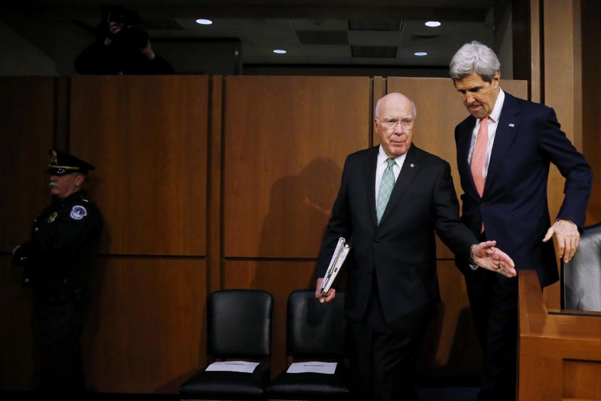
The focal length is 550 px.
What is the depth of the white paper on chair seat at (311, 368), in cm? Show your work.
Edge pixels: (288, 367), (336, 368)
Actual span ≈ 29.1 cm
Span in pixels = √((336 - 288)² + (368 - 367)²) = 48 px
Depth = focal length × actual span / span in pixels = 550 × 29.1 / 48 = 333.4 cm
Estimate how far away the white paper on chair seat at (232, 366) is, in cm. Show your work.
Edge pixels: (208, 365), (256, 367)
Actual span ≈ 29.4 cm
Span in pixels = √((256 - 208)² + (367 - 365)²) = 48 px
Depth = focal length × actual span / span in pixels = 550 × 29.4 / 48 = 336.9 cm
